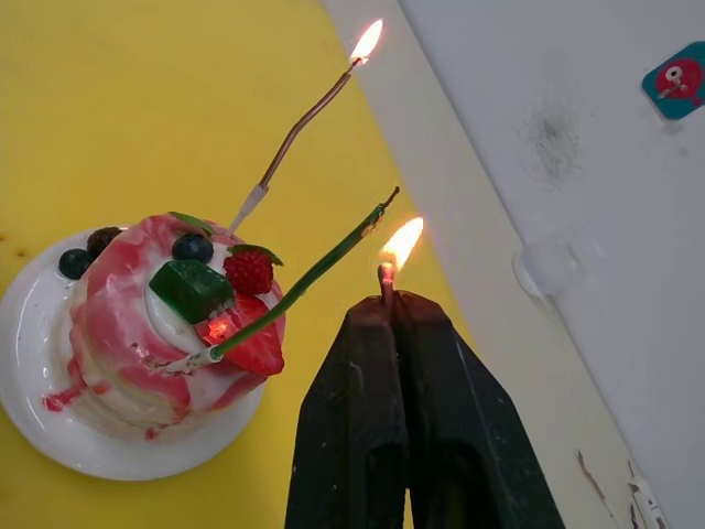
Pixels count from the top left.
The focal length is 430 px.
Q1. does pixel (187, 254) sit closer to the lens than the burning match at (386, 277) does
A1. No

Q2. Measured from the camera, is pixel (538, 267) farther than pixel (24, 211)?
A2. Yes

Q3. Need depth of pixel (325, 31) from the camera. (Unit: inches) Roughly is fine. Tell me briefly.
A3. Looks like 20 inches.

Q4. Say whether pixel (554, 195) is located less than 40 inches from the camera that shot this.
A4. Yes

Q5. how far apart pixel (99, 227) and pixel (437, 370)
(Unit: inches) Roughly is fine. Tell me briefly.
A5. Best guess: 8 inches.

